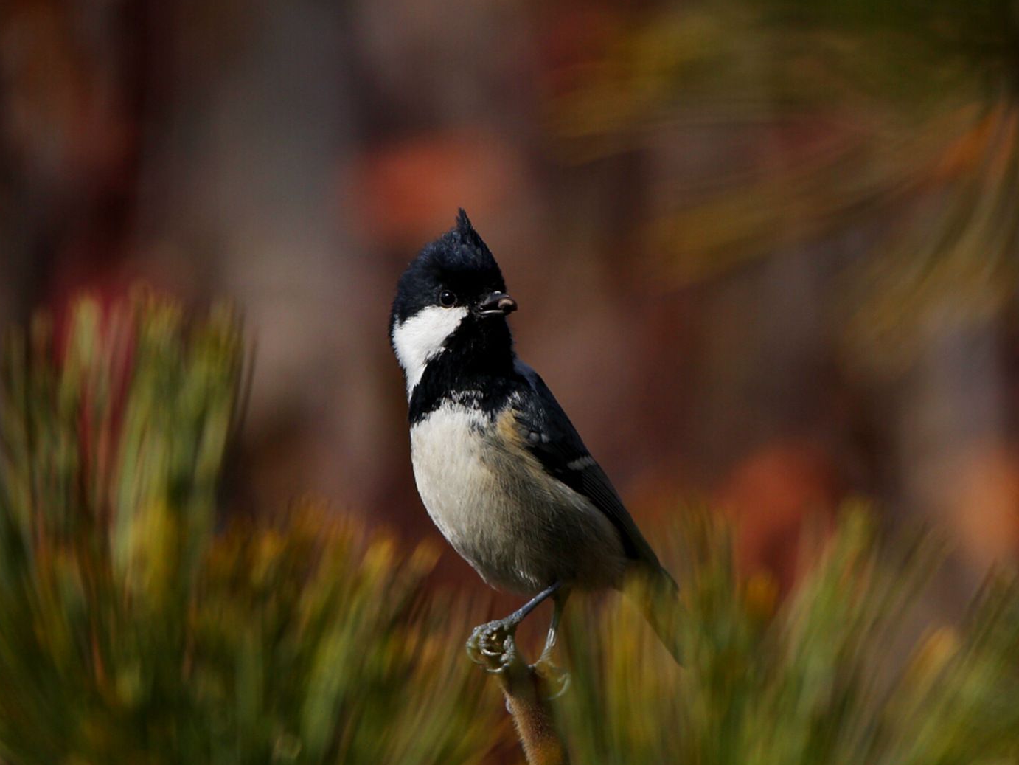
Along the camera's viewing axis, the bird is 34.2 centimetres out.
